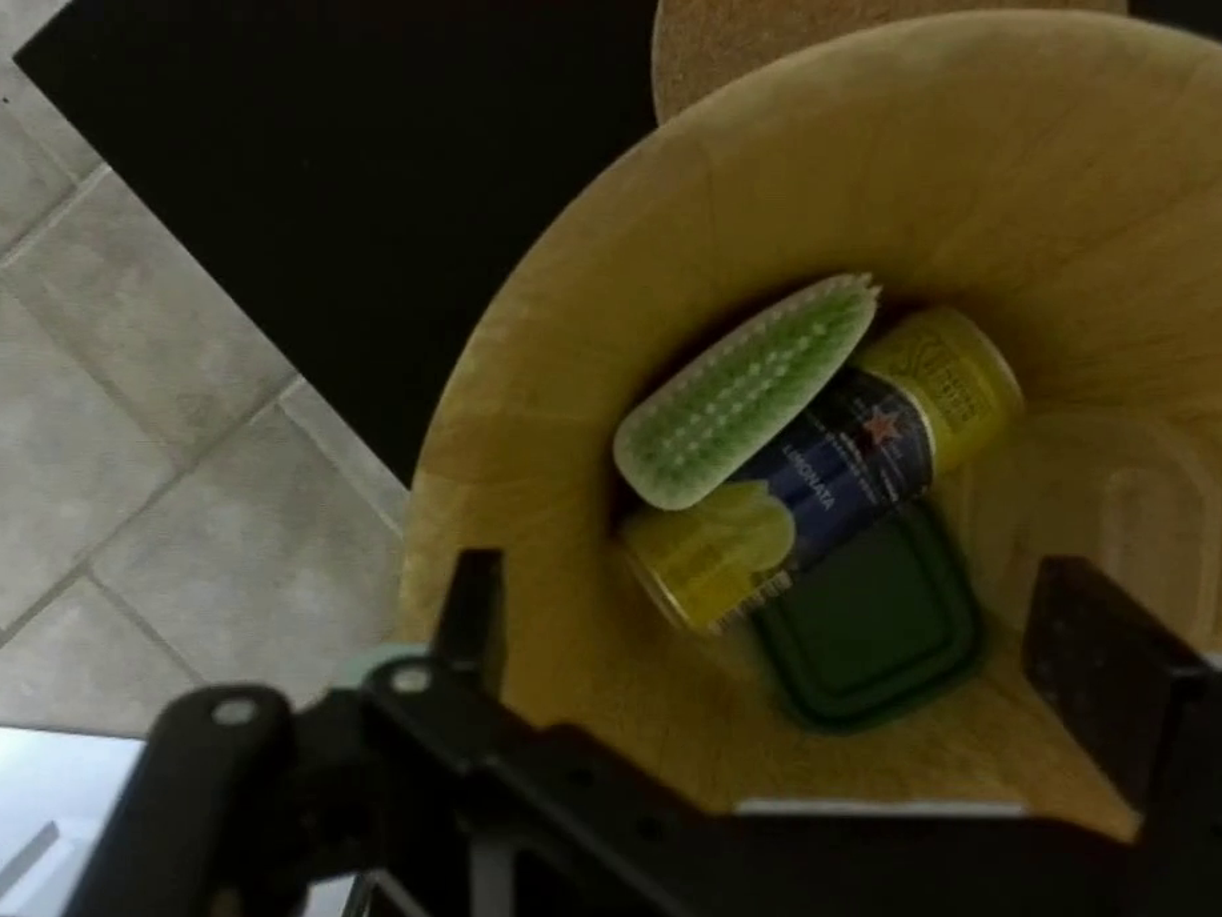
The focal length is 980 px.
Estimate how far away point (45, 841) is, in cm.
105.1
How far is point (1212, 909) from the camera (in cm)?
7.3
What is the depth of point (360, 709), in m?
0.11
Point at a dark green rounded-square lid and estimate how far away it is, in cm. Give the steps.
Location: (878, 625)
Opposite edges: (775, 685), (965, 573)
Size in pixels = sqrt((965 - 775)**2 + (685 - 573)**2) = 221 px
True size ~ 8.9 cm
Depth = focal length * true size / size in pixels = 980 * 8.9 / 221 = 39.5 cm
